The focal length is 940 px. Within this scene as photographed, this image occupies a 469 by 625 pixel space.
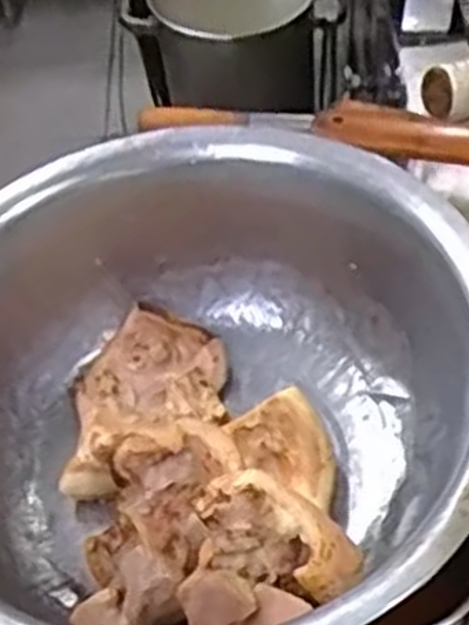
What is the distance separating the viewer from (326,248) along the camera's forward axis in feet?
2.22

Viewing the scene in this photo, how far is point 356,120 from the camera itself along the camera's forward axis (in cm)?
74.4

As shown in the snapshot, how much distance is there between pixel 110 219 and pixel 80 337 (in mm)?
87

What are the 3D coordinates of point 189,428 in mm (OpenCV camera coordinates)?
(-28, 71, 571)

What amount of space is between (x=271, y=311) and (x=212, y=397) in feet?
0.32

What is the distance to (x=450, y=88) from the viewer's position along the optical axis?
2.781 feet

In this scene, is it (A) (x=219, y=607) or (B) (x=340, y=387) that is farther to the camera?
(B) (x=340, y=387)

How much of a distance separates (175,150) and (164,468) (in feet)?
0.71

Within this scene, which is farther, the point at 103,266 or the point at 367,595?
the point at 103,266

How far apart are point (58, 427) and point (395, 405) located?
0.785 feet

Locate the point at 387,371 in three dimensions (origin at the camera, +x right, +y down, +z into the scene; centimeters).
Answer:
(10.6, 4.1, 65.1)

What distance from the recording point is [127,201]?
675mm

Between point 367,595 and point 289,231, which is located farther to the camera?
point 289,231

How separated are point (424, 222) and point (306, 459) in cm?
16.0

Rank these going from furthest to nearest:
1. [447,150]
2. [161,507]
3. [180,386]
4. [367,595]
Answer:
[447,150] → [180,386] → [161,507] → [367,595]

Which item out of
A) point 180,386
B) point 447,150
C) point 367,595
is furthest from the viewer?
point 447,150

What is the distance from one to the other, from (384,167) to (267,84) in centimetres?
99.0

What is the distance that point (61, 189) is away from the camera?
65.2 cm

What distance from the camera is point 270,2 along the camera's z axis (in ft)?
5.11

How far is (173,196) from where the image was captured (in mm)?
676

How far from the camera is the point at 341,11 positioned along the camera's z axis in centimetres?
147.1

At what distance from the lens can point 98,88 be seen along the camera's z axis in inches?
83.70

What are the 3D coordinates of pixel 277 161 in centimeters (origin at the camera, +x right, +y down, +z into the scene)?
(2.9, -9.9, 65.0)
